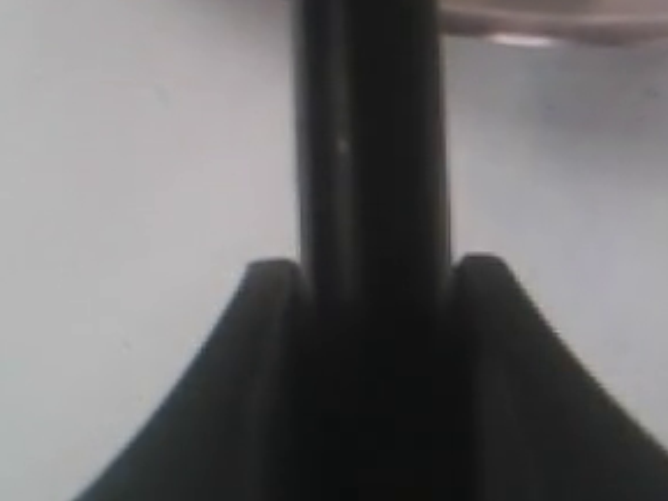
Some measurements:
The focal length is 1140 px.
the surface at (x=40, y=54) distance from lens:
0.16 metres
distant one of the surface at (x=384, y=308), the surface at (x=65, y=423):
the surface at (x=65, y=423)
depth margin the surface at (x=585, y=12) over the surface at (x=373, y=111):
0.04 metres
